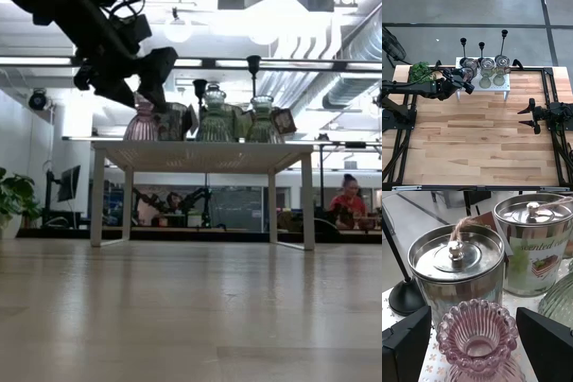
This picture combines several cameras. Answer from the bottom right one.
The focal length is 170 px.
the thin black candlestick at pixel <406, 297> left-right relation to gripper = left
the thin black candlestick at pixel <406, 297> forward distance from tips along the gripper's axis (inches) = 3.9
